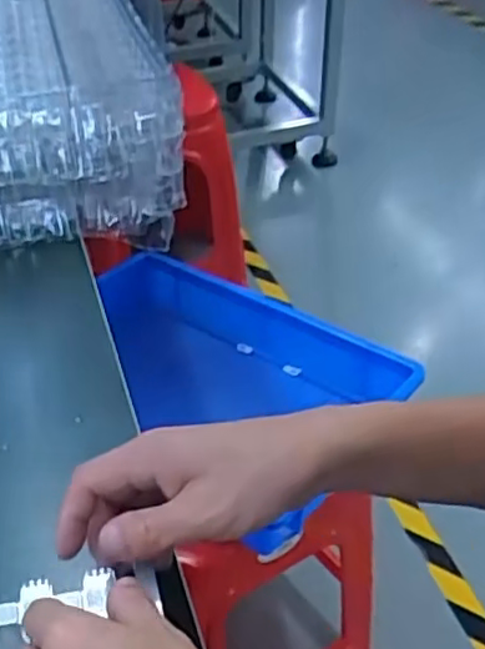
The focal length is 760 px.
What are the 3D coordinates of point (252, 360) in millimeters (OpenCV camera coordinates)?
(12, 48, 997)

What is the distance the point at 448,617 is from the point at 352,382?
1.793ft

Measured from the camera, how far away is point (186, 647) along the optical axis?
0.967 ft

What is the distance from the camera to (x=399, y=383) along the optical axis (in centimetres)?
88.8

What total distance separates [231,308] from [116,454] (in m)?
0.626

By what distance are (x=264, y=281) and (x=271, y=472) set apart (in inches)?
66.30

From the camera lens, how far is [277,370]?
3.203ft

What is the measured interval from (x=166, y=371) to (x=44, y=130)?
397 millimetres

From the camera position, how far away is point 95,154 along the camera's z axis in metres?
0.705

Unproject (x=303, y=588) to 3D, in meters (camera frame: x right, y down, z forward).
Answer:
(0.096, 0.406, 1.144)

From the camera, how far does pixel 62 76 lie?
828mm

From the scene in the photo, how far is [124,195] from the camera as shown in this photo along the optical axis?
0.738 meters

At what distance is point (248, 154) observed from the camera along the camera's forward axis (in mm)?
2513

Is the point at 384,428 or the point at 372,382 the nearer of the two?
the point at 384,428

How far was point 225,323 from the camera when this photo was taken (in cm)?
100.9

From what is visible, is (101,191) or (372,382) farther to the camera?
(372,382)

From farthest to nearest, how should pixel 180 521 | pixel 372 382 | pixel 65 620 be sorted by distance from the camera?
pixel 372 382, pixel 180 521, pixel 65 620

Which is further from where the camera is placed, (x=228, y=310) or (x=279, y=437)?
(x=228, y=310)

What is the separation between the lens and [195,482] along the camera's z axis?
369 millimetres

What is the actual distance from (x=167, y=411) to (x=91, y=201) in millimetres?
336

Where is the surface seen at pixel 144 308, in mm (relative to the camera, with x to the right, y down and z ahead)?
(-130, -19, 1010)

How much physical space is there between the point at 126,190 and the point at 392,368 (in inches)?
14.12

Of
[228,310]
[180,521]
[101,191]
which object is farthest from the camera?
[228,310]
